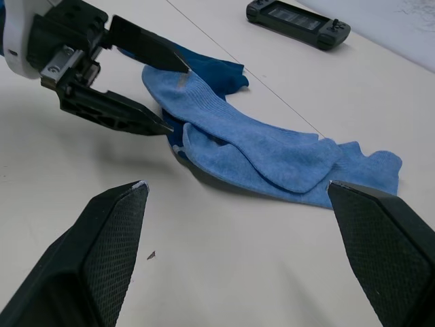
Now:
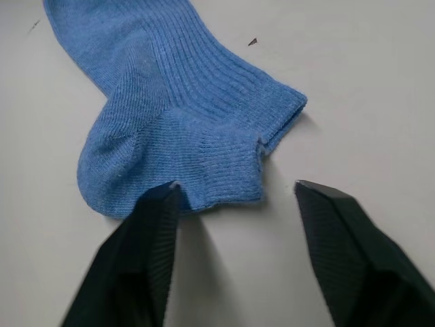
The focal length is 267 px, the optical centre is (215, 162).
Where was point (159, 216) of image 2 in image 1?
on the gripper
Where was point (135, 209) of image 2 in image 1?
on the gripper
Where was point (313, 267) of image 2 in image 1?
on the gripper
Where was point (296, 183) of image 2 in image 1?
on the gripper
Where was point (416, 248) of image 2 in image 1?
out of view
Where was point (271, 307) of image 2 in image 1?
out of view
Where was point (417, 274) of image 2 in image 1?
on the gripper
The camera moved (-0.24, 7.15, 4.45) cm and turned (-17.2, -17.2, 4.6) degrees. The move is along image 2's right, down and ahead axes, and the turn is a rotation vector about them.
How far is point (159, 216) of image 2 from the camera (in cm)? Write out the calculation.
Same point in image 1: it moves with the camera, so can't triangulate
Depth by eye ≈ 7.7 cm
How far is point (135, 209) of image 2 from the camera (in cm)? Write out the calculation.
Same point in image 1: it moves with the camera, so can't triangulate
Depth by eye ≈ 8.0 cm
